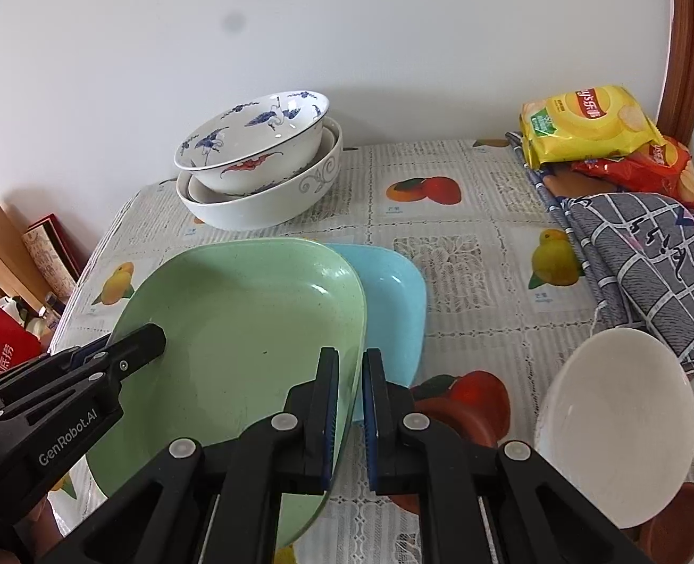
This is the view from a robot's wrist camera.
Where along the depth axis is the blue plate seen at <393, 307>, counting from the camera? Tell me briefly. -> Close to 251mm.
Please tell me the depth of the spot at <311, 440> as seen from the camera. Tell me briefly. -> Around 73mm.
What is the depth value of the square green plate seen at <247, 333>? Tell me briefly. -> 161mm.
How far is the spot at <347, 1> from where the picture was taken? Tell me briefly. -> It's about 289mm away.
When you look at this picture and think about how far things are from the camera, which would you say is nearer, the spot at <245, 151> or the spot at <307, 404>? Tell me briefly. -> The closer one is the spot at <307, 404>.
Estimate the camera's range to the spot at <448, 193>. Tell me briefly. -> Roughly 337mm from the viewpoint.
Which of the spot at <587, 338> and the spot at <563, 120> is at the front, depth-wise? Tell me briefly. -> Going with the spot at <587, 338>.
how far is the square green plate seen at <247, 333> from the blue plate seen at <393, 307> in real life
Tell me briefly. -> It comes to 126mm.
